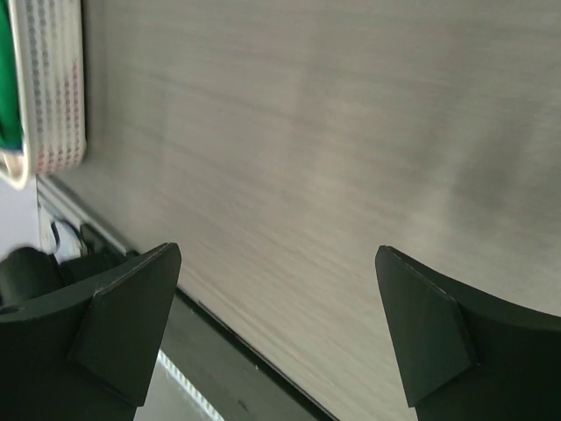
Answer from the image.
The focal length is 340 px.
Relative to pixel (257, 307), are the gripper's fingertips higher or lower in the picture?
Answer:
higher
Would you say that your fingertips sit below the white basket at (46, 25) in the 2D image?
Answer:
yes
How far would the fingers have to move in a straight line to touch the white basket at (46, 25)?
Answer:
44.6 cm
